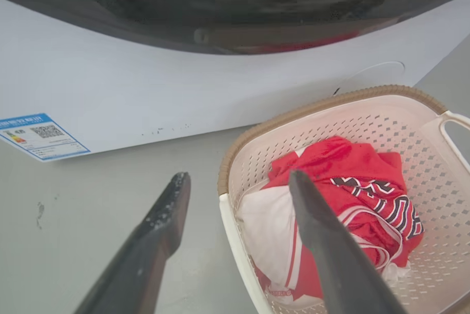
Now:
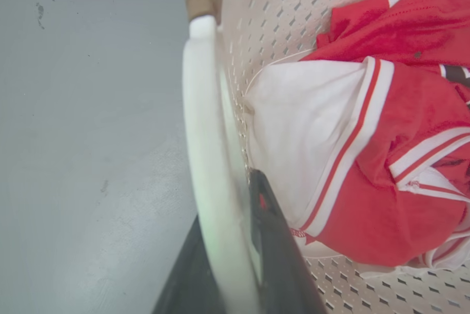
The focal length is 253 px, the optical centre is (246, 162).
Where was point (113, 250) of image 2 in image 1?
out of view
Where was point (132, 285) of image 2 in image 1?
out of view
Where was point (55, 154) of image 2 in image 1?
out of view
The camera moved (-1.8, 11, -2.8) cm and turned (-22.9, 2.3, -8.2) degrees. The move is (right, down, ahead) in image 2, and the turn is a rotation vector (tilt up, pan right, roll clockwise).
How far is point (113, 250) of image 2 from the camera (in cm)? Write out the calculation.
Same point in image 1: out of view, so can't triangulate
Estimated depth ≈ 40.0 cm
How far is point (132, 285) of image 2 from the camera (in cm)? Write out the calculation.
Same point in image 1: out of view, so can't triangulate
Estimated depth ≈ 38.6 cm
